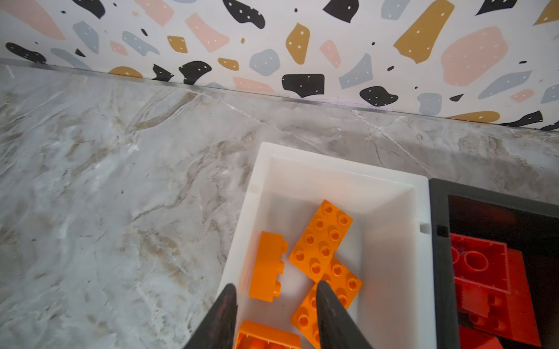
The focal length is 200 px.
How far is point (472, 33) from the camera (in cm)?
18.7
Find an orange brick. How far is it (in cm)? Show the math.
Location: (317, 245)
Opposite edges: (302, 271), (340, 210)
Size in pixels = √((340 − 302)² + (271 − 210)²) = 72 px
Actual size ≈ 6.2 cm
Depth = focal length × actual size ÷ size in pixels = 200 × 6.2 ÷ 72 = 17.2 cm
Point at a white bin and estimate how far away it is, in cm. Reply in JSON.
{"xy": [385, 251], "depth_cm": 15.0}
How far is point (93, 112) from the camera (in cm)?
24.7
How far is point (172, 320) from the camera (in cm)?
17.3
